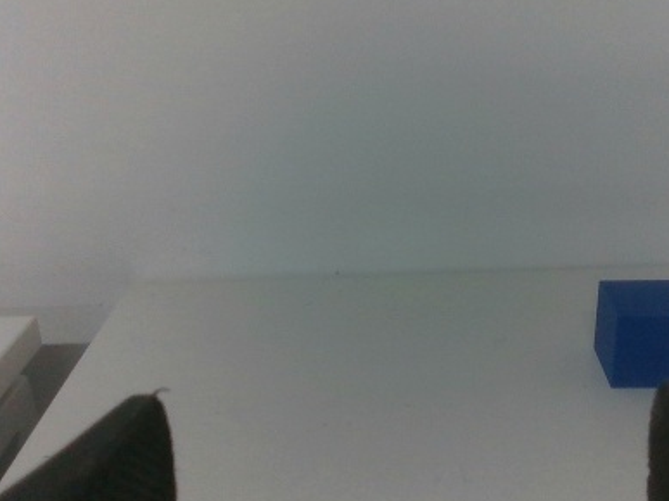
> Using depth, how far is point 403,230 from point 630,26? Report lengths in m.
0.230 meters
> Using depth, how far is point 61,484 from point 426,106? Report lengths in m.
0.530 meters
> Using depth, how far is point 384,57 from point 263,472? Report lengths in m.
0.315 meters
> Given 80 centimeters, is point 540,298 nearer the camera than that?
yes
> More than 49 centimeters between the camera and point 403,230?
yes
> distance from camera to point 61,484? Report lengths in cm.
9.2 centimeters
